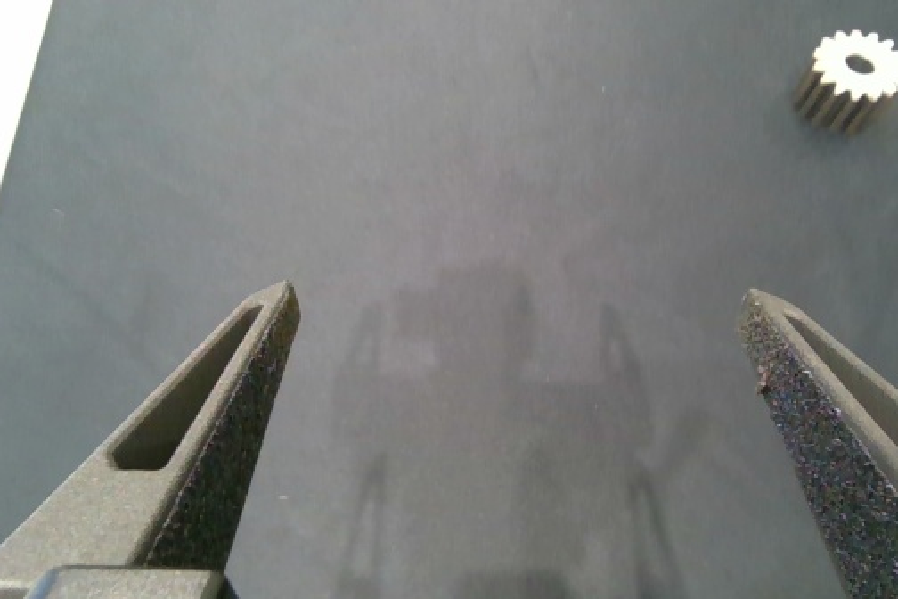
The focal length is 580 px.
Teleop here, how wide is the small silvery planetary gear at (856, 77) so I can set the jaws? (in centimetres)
It's about 3.8 centimetres across.
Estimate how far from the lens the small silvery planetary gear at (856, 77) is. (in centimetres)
26.8 centimetres.
